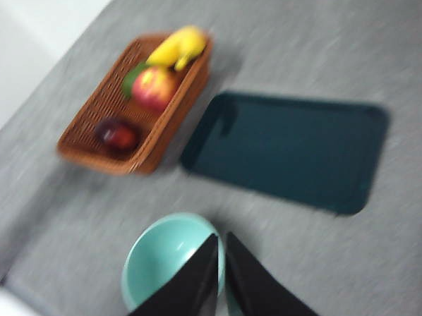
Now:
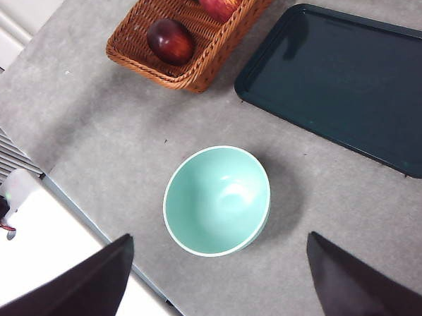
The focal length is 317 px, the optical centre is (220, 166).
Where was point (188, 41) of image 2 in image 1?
[132, 132]
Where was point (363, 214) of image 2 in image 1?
[309, 257]
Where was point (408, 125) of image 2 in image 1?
[328, 172]
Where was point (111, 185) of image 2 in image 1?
[70, 277]
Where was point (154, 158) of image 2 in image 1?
[111, 241]
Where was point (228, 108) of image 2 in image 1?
[177, 183]
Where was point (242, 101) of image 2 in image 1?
[189, 174]
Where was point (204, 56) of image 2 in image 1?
[147, 142]
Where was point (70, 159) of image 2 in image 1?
[28, 256]
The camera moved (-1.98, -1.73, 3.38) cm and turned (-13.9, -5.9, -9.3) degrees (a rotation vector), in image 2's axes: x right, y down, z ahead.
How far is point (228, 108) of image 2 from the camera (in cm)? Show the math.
Same point in image 1: (177, 183)
Lens distortion: small
Without the rotation = (177, 183) rotated by (13.9, 5.9, 9.3) degrees = (214, 101)
Disparity in x = 214 − 228 = -14 px
Pixels from centre = 214 − 220 = -6 px
Depth = (focal length × move right − pixels from centre × move ahead) / disparity = (317 × (-1.98) − (-6) × 3.38) / (-14) = (-627.66 − (-20.28)) / (-14) = -607.38 / (-14) = 43.4 cm
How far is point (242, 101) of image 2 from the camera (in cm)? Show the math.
Same point in image 1: (189, 174)
Lens distortion: small
Without the rotation = (189, 174) rotated by (13.9, 5.9, 9.3) degrees = (227, 94)
Disparity in x = 227 − 242 = -15 px
Pixels from centre = 227 − 220 = 7 px
Depth = (focal length × move right − pixels from centre × move ahead) / disparity = (317 × (-1.98) − 7 × 3.38) / (-15) = (-627.66 − 23.66) / (-15) = -651.32 / (-15) = 43.4 cm
